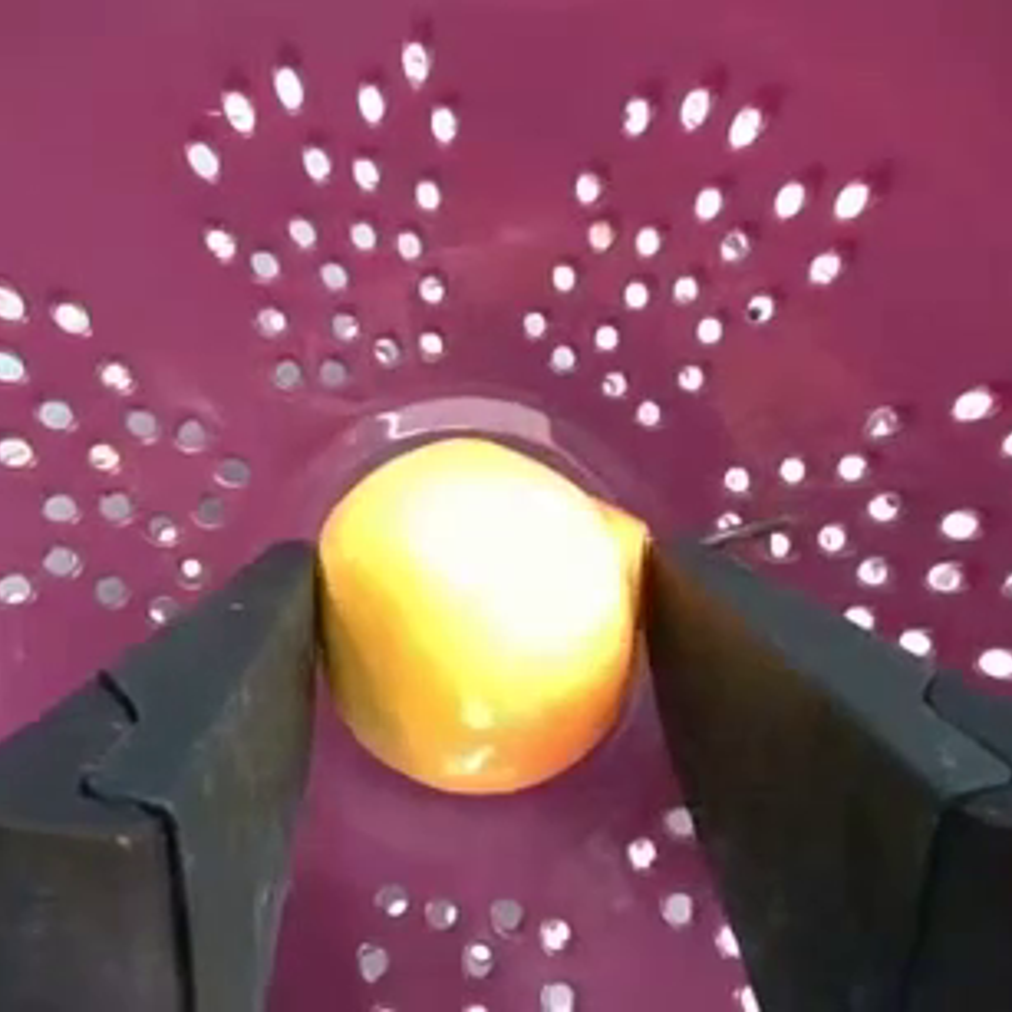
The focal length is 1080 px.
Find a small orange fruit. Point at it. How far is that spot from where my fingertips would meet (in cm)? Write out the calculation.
Where the fingertips would meet: at (510, 599), depth ≈ 10.9 cm
Small orange fruit: at (479, 555), depth ≈ 9.4 cm
Forward = object depth − fingertip depth = 9.4 − 10.9 = -1.5 cm
Right of the fingertips ≈ -0.4 cm
Down from the fingertips ≈ -0.6 cm
Total distance = √(forward² + right² + down²) = √((-1.5)² + (-0.4)² + (-0.6)²) = 1.7 cm
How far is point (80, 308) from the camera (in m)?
0.12
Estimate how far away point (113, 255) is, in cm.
12.1
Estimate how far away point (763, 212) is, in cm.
13.3
